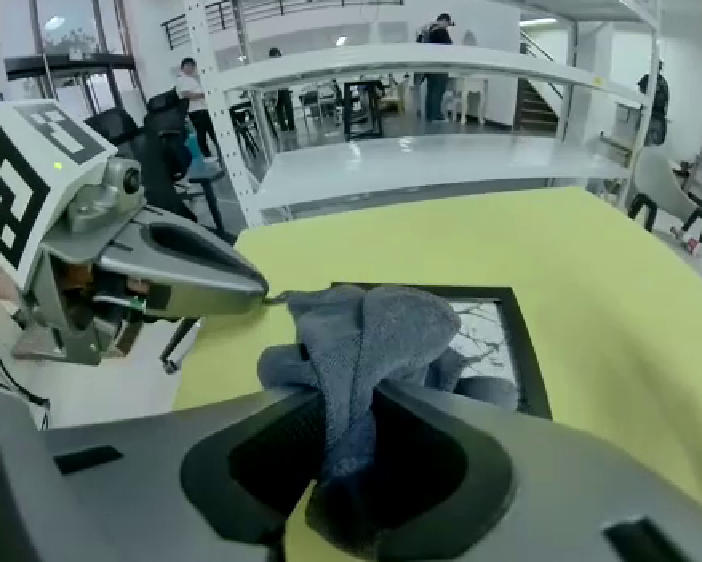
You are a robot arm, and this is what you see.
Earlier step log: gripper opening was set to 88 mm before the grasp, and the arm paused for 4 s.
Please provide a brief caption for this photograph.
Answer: Robot grippers handling a cloth
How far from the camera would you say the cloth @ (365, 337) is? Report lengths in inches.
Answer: 4.3 inches
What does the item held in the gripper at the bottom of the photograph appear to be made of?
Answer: Woven fabric
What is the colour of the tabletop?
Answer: The tabletop is yellow-green.
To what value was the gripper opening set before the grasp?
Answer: The gripper opening was set to 88 mm.
